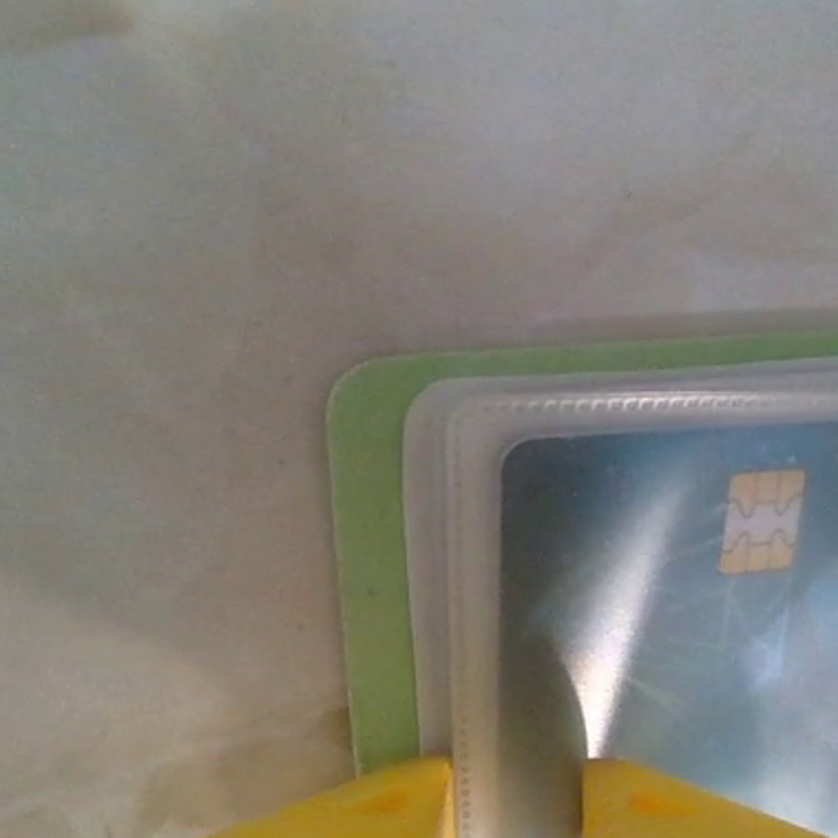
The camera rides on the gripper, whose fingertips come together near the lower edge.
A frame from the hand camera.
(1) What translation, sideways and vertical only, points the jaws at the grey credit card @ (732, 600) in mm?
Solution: Needs 24 mm right and 18 mm up to point at the grey credit card.
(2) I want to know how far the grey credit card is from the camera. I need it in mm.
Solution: About 96 mm.
